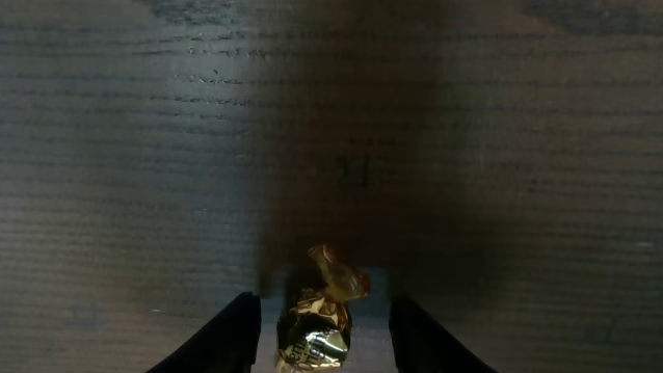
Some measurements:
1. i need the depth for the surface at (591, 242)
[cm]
Roughly 9.6 cm.
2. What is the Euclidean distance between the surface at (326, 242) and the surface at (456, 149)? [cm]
Roughly 4.3 cm.
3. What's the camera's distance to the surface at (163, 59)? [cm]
Roughly 8.2 cm.
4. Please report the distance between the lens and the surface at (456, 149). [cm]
Roughly 8.8 cm.
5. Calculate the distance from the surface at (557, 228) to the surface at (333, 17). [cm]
Roughly 8.2 cm.
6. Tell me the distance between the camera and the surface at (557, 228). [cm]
Roughly 9.5 cm.
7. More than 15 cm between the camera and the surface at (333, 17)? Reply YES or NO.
NO.
